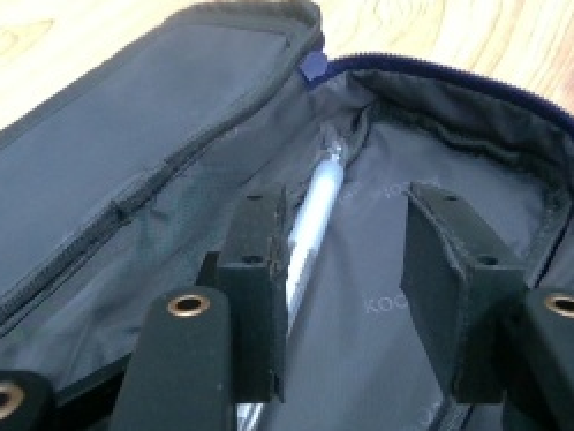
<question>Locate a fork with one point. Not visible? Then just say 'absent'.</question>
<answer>absent</answer>
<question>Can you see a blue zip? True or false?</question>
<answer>True</answer>
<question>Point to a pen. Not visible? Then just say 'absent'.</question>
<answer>(x=312, y=224)</answer>
